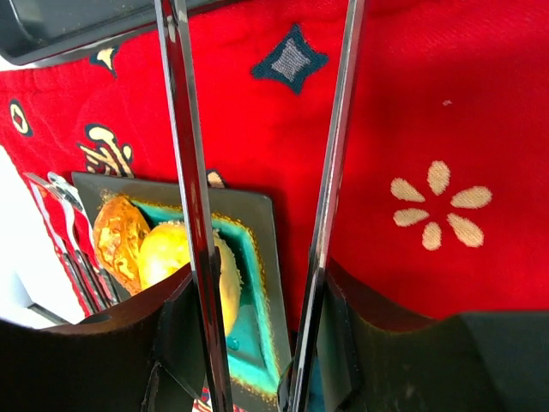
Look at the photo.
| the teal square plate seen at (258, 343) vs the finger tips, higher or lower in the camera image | lower |
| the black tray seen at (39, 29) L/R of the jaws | left |
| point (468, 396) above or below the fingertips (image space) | below |
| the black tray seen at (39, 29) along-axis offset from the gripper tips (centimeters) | 20.3 |
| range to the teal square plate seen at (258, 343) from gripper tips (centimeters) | 13.9 |
